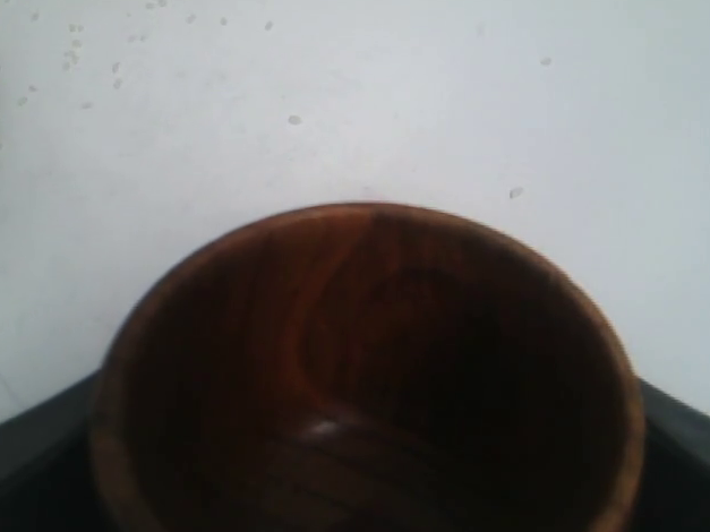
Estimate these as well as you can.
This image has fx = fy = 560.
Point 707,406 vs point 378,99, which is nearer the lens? Point 707,406
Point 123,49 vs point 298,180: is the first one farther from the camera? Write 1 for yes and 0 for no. 1
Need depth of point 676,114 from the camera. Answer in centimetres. Approximately 17.2 centimetres
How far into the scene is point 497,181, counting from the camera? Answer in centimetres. Approximately 17.1 centimetres
